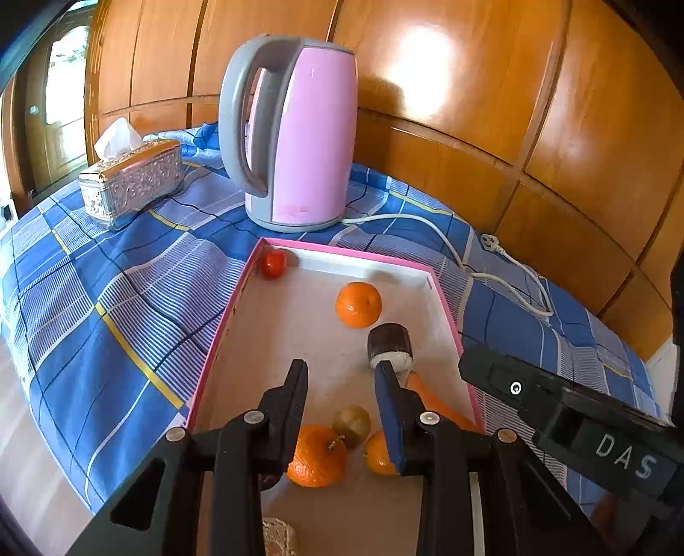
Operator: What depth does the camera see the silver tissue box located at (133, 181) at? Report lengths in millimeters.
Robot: 268 mm
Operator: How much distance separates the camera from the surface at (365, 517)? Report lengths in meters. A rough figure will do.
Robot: 0.12 m
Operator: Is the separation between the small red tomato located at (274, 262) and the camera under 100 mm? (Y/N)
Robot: N
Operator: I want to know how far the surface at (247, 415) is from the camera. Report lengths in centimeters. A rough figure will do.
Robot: 8 cm
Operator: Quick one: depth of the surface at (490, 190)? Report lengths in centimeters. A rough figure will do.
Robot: 39 cm
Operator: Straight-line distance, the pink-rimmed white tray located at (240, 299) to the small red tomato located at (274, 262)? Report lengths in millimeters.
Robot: 54 mm
